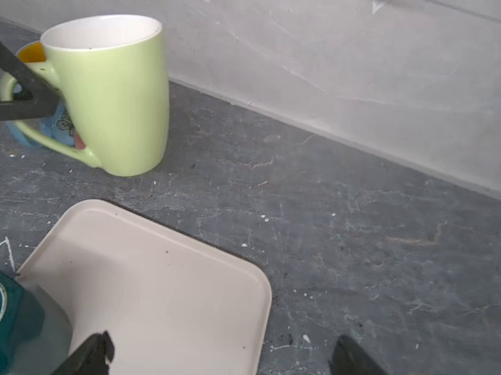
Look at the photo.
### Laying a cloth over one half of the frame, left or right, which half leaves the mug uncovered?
Right

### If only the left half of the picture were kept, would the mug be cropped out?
No

